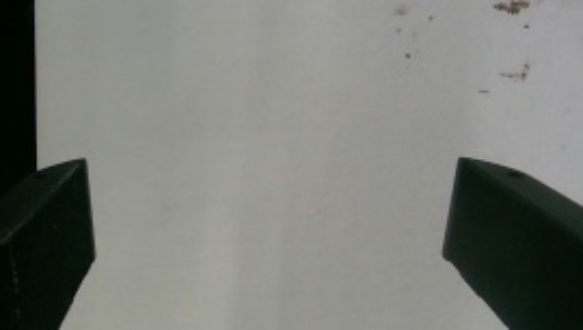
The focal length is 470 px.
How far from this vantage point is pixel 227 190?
23.3 cm

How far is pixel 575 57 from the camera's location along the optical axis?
25.0 centimetres

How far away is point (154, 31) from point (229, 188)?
0.287 ft

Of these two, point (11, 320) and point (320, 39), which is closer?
point (11, 320)

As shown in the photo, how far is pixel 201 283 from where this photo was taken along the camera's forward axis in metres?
0.23

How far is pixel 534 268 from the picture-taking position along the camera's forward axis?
8.3 cm

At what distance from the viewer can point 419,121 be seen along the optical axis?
243mm

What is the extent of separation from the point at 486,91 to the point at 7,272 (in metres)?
0.23

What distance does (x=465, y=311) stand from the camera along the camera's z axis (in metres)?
0.25

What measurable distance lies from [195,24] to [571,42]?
185 mm

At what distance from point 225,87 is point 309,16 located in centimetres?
5.5

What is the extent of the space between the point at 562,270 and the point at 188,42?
19.3 centimetres

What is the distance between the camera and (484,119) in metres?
0.25

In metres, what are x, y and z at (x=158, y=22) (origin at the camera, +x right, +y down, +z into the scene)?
(-0.066, -0.071, 0.227)

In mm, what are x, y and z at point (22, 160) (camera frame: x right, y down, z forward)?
(-208, -3, 339)

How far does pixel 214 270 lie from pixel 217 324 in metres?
0.03

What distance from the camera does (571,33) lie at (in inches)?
9.82

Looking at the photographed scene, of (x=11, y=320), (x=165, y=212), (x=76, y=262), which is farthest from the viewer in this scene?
(x=165, y=212)

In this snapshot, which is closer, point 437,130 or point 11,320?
point 11,320

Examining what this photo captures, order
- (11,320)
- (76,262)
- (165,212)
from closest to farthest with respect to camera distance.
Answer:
1. (11,320)
2. (76,262)
3. (165,212)

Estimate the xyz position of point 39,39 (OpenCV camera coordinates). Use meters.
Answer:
(-0.126, -0.063, 0.220)

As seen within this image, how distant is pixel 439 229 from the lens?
24.6 centimetres

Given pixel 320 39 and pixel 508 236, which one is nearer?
pixel 508 236
